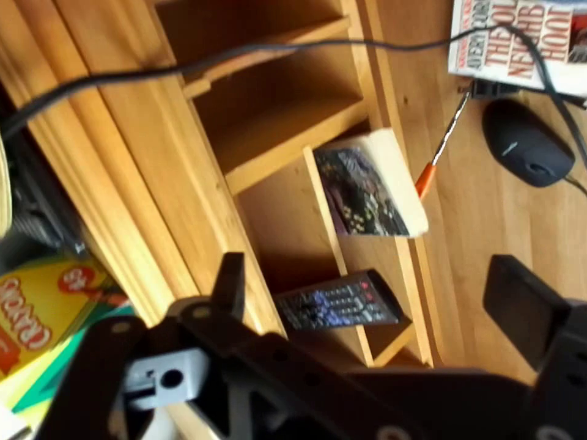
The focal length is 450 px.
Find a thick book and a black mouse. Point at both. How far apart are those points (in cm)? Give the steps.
Thick book: at (375, 203), depth ≈ 42.3 cm
Black mouse: at (527, 147), depth ≈ 45.9 cm
Difference across the image ≈ 17.3 cm
Depth difference = 45.9 − 42.3 = 3.6 cm
Total distance = √(difference across the image² + depth difference²) = √(17.3² + 3.6²) = 17.7 cm
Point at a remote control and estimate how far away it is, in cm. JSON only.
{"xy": [347, 301], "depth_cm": 41.1}
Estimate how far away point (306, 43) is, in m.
0.36
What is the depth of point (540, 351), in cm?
12.8
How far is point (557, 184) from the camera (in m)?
0.48
